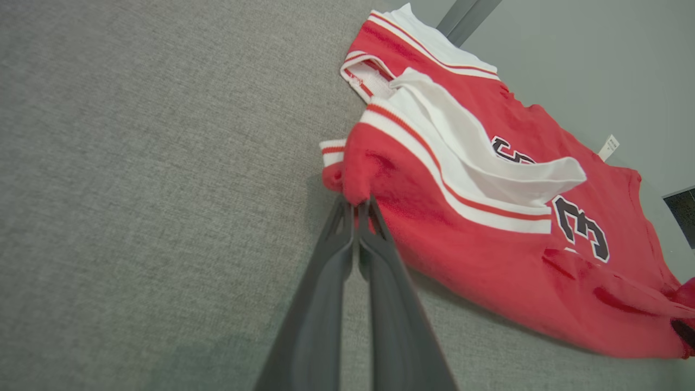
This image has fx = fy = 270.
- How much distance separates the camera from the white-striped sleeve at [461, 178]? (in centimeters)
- Approximately 15.3 cm
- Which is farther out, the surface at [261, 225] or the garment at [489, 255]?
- The garment at [489, 255]
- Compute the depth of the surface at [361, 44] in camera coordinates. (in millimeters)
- Approximately 209 mm
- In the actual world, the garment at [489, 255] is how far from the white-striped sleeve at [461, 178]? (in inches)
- Approximately 1.8 in
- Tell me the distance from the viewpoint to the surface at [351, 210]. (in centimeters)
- Approximately 9.4 cm
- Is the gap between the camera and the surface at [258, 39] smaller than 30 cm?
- Yep
